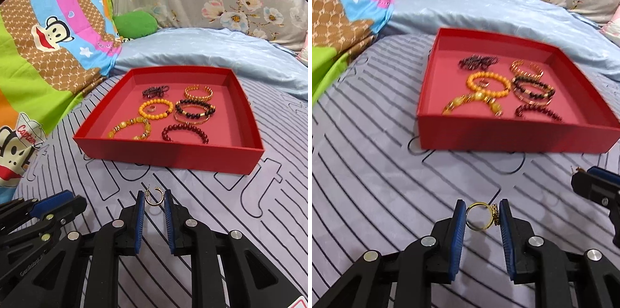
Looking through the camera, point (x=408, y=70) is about 27.2cm away.
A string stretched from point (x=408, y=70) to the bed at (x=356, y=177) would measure 18.7cm.
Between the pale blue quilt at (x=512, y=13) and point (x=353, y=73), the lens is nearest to point (x=353, y=73).
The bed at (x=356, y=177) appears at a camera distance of 16.2cm.
